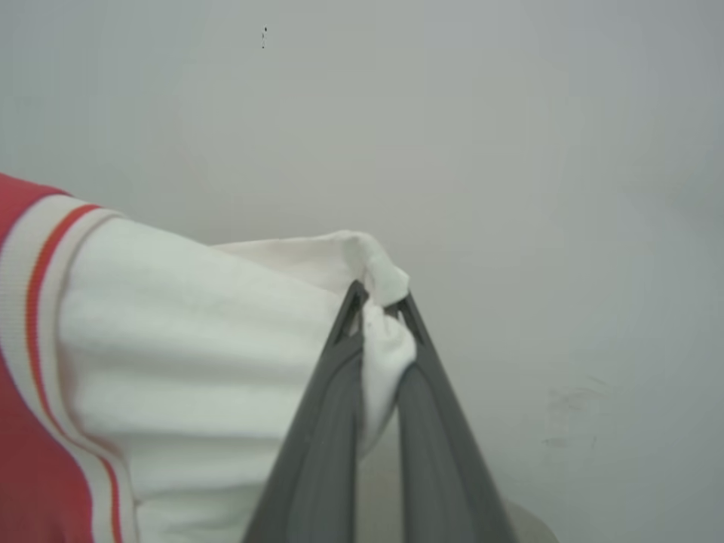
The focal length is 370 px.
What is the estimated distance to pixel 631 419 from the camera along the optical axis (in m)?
0.603

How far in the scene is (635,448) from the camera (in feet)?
2.035

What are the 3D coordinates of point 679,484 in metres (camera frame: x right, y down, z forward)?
(0.581, 0.391, 0.628)

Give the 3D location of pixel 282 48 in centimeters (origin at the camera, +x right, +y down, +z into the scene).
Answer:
(-11.5, -32.3, 52.6)

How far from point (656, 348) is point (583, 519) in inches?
15.58

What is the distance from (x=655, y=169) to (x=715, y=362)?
33.2 cm

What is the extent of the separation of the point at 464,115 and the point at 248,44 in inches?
13.03

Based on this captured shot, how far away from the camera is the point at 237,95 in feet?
1.842

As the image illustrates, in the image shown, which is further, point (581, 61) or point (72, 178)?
point (72, 178)

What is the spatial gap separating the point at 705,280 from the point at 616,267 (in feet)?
0.422

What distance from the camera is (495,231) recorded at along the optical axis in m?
0.547

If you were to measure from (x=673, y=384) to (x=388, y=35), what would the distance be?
0.695m

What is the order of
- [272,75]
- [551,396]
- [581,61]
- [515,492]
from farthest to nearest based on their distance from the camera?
[515,492], [551,396], [272,75], [581,61]

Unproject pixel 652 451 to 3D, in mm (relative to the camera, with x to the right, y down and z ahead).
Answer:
(514, 319, 616)

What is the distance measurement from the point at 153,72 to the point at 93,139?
175mm

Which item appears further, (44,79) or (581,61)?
(44,79)

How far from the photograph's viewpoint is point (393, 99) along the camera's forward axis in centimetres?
51.7

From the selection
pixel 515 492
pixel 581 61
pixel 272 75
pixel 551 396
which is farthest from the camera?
pixel 515 492

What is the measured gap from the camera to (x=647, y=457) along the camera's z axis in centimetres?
62.2

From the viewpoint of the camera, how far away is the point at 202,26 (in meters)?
0.538

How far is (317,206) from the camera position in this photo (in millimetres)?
592

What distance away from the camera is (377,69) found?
1.668 feet
